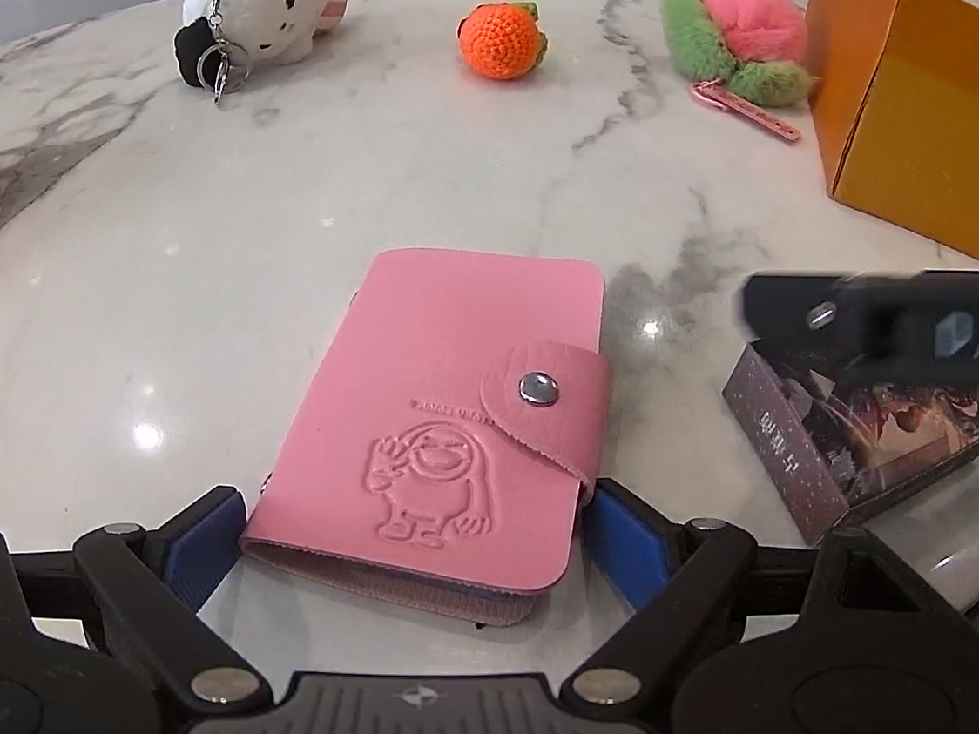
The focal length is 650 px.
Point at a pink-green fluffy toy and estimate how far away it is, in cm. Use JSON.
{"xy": [737, 30], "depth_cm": 29.3}
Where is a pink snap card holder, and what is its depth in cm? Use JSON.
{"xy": [440, 420], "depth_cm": 14.6}
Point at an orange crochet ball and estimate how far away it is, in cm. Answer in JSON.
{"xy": [499, 38], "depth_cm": 29.8}
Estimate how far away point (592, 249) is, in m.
0.23
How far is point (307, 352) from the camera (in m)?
0.20
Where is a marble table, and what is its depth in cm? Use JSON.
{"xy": [206, 246], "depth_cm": 23.2}
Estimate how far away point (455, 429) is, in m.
0.14
